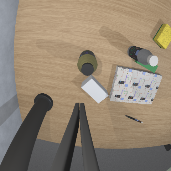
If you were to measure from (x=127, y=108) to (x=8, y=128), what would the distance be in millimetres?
576

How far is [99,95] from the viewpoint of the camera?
1.375ft

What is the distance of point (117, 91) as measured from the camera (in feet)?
1.420

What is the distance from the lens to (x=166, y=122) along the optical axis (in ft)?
1.834

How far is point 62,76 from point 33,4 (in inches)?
12.45

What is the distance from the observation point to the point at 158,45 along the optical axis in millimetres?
367

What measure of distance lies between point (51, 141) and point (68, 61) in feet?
1.702

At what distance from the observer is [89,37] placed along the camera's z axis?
37.0 centimetres

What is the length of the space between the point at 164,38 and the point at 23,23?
1.804ft

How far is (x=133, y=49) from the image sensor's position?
34.5 centimetres

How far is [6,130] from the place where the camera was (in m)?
0.388

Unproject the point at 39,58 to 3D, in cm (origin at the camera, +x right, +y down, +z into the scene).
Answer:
(-18.3, -10.5, 40.5)

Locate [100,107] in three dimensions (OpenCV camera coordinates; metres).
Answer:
(0.071, 0.102, 0.499)

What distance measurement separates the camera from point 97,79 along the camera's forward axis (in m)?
0.441

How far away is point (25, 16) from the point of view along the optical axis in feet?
1.077

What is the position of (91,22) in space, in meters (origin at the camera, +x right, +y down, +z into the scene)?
(0.019, -0.223, 0.346)
